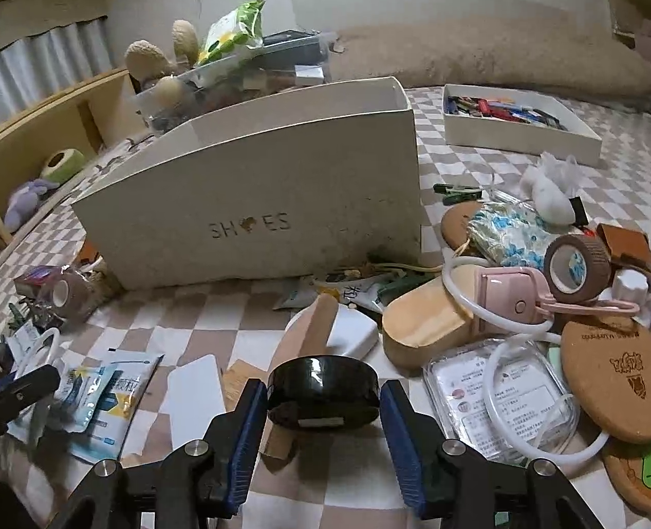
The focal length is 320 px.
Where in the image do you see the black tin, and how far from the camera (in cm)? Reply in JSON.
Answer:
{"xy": [323, 395], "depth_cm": 10.3}

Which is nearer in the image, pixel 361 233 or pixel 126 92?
pixel 361 233

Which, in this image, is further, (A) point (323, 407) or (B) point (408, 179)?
(B) point (408, 179)

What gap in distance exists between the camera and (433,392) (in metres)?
0.15

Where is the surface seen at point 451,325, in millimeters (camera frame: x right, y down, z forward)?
(71, 33, 165)

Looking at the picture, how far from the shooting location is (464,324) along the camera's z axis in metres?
0.16

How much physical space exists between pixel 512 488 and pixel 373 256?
0.17 meters

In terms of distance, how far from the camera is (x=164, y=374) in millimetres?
195

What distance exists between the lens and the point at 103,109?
91.3cm

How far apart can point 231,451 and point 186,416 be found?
0.11 metres

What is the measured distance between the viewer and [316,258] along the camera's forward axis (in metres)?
0.23

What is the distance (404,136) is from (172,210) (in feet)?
0.56

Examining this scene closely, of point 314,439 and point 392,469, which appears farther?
point 314,439

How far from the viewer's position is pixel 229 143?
0.604ft

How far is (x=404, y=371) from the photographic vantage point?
17.1cm

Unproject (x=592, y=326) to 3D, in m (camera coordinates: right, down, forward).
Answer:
(0.157, 0.030, 0.135)

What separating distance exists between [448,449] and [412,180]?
6.08 inches

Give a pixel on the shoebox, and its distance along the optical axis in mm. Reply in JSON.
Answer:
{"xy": [271, 210], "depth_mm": 213}

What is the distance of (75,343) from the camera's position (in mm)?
237
